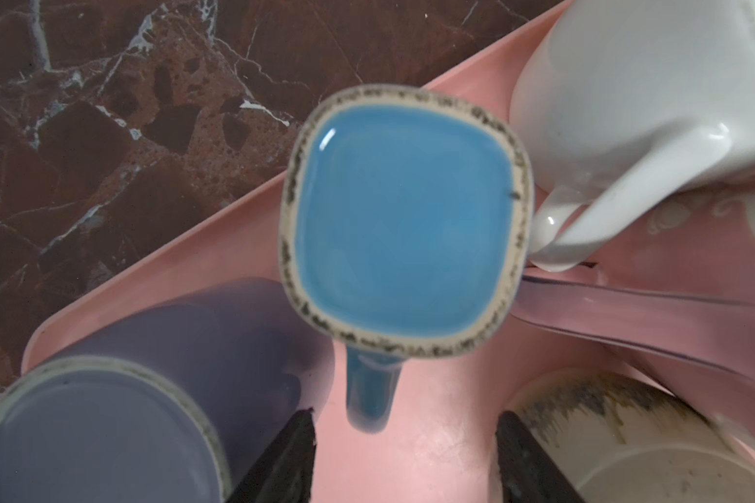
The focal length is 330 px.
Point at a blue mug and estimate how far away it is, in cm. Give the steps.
Location: (404, 224)
Edge pixels: (279, 242), (519, 278)
Span in pixels = sqrt((519 - 279)^2 + (278 - 242)^2) = 243 px
Real span ≈ 4.9 cm
Depth = focal length * real span / span in pixels = 330 * 4.9 / 243 = 6.7 cm
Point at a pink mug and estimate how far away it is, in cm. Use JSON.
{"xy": [732, 291], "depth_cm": 8.1}
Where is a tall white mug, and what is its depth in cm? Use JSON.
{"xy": [706, 59], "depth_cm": 7.1}
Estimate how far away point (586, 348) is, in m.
0.17
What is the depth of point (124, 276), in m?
0.17
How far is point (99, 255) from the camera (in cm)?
17.7
